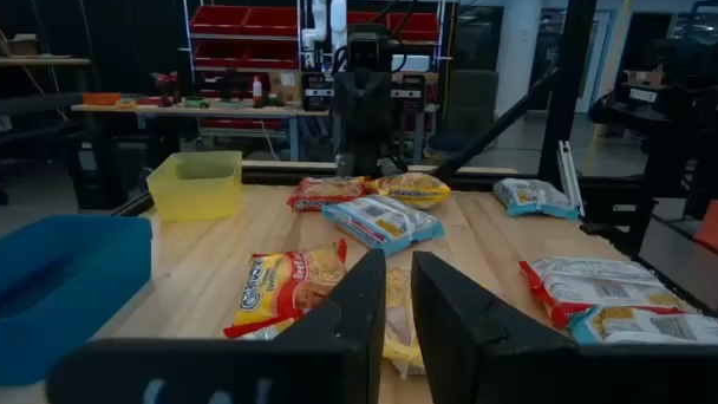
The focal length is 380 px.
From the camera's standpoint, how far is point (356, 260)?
494mm

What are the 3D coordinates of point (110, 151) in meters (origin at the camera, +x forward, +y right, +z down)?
(2.852, -1.835, -0.370)

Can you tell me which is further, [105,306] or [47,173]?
[47,173]

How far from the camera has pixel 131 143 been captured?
2.850 meters

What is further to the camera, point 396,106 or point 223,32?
point 223,32

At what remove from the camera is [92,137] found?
9.328 feet

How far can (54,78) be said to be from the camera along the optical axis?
352.6 cm

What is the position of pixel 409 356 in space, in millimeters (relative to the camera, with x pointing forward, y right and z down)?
(294, 39, 119)

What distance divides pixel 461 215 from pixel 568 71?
338mm

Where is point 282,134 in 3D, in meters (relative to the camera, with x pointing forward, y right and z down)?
(3.400, -0.670, -0.599)

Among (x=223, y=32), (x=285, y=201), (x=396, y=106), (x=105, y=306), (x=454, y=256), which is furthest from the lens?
(x=223, y=32)

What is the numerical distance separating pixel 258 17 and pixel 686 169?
160.96 inches

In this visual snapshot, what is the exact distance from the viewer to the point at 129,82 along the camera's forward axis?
3830 mm

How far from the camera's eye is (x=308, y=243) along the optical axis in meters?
0.536

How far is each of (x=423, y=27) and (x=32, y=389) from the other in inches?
155.71

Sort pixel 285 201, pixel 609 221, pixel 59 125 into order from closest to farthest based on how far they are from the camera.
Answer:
pixel 285 201 → pixel 609 221 → pixel 59 125

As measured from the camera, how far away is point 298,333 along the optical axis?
6.1 centimetres

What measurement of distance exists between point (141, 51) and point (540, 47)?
14.103ft

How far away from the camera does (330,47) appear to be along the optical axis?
260.7 cm

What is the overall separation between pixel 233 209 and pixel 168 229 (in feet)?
0.328

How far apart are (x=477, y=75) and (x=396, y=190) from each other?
3.074 metres

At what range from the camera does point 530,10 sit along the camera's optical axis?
162.99 inches

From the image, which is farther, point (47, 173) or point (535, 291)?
point (47, 173)
